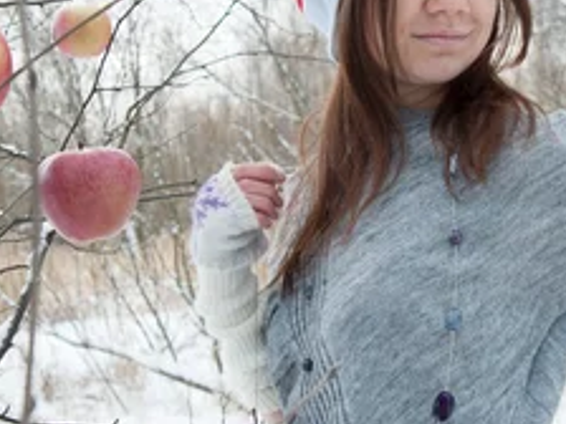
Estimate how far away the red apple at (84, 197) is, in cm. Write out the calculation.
Opposite edges: (39, 189), (141, 189)
Actual span ≈ 12.0 cm
Span in the image = 141 - 39 = 102 px
Focal length ≈ 970 px
Distance = focal length * actual span / span in the image = 970 * 12.0 / 102 = 114.1 cm
